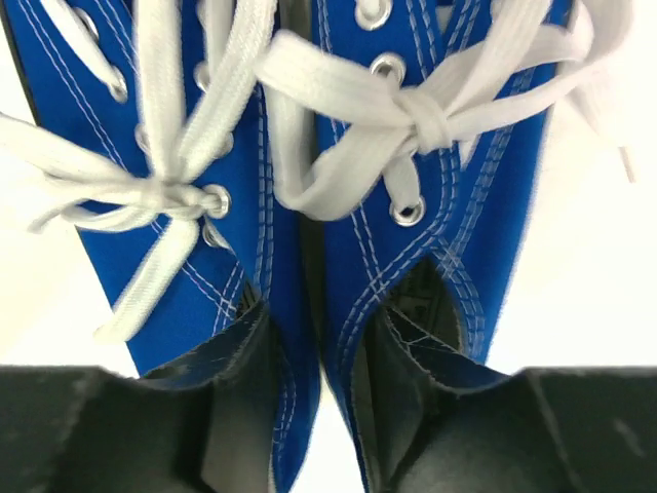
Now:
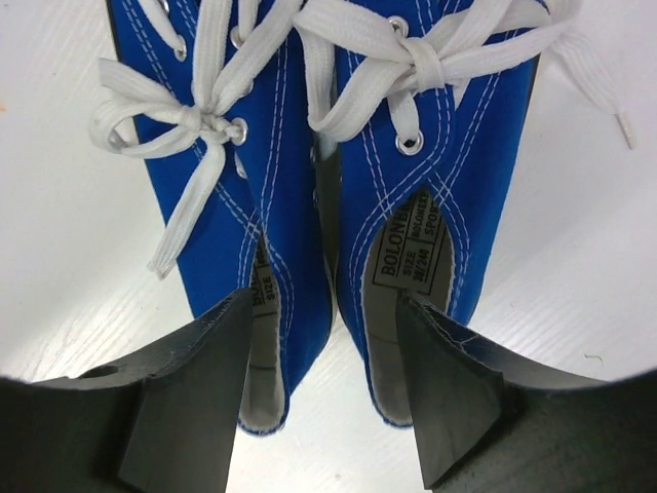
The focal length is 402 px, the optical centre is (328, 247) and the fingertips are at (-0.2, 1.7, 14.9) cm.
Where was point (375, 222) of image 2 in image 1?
[366, 305]
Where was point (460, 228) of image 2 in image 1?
[467, 304]
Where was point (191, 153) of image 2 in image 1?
[147, 227]
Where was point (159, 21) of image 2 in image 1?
[83, 45]
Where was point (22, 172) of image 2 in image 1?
out of view
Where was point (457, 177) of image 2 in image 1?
[463, 242]
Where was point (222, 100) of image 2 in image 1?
[189, 164]
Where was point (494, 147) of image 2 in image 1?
[507, 205]
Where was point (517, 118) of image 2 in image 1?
[534, 170]
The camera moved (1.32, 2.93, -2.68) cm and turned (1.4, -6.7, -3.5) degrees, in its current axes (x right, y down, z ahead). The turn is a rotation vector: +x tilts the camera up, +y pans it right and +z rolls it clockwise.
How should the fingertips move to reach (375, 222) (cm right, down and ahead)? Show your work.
Match in image 1: (366, 305)
Lens distortion: small
With the camera's turn undone = (366, 305) rotated by (-1.4, 6.7, 3.5) degrees = (410, 320)
Disparity in y = 320 - 222 = 98 px
Pixels from centre = 320 - 247 = 73 px
Depth = (focal length * move down - pixels from centre * move ahead) / disparity = (402 * 2.93 - 73 * (-2.68)) / 98 = (1177.86 - (-195.64)) / 98 = 1373.5 / 98 = 14.0 cm
Right of the camera = (x - centre x) * depth / focal length = (375 - 328) * 14.0 / 402 = 1.6 cm
Down from the camera = (y - centre y) * depth / focal length = (222 - 247) * 14.0 / 402 = -0.9 cm
From the fingertips = (right, down, depth) - fingertips = (1.6, -0.9, 14.0) - (-0.2, 1.7, 14.9) = (1.8, -2.6, -0.9) cm
Between the fingers? no
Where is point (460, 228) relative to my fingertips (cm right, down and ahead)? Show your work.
Match in image 1: (467, 304)
Lens distortion: small
With the camera's turn undone = (467, 304) rotated by (-1.4, 6.7, 3.5) degrees = (518, 327)
Disparity in y = 327 - 228 = 99 px
Pixels from centre = 327 - 247 = 80 px
Depth = (focal length * move down - pixels from centre * move ahead) / disparity = (402 * 2.93 - 80 * (-2.68)) / 99 = (1177.86 - (-214.4)) / 99 = 1392.26 / 99 = 14.1 cm
Right of the camera = (x - centre x) * depth / focal length = (460 - 328) * 14.1 / 402 = 4.6 cm
Down from the camera = (y - centre y) * depth / focal length = (228 - 247) * 14.1 / 402 = -0.7 cm
From the fingertips = (right, down, depth) - fingertips = (4.6, -0.7, 14.1) - (-0.2, 1.7, 14.9) = (4.8, -2.4, -0.8) cm
Between the fingers? no
